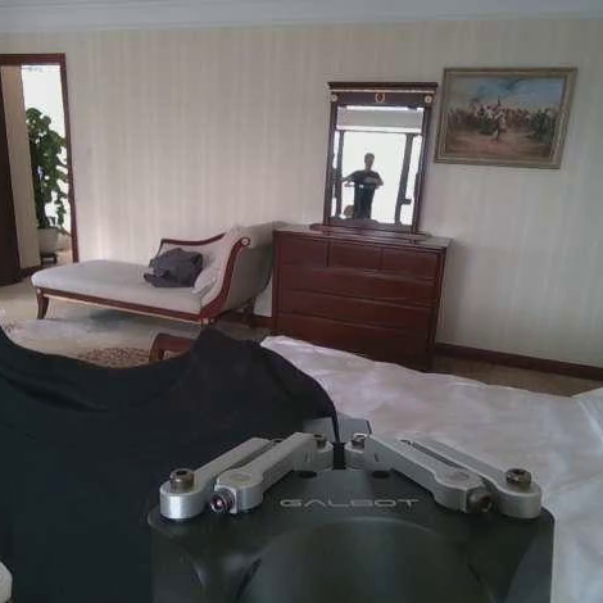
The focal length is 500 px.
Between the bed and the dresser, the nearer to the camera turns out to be the bed.
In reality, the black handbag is 29 cm wide.
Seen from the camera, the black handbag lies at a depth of 371 cm.
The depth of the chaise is 380 cm.
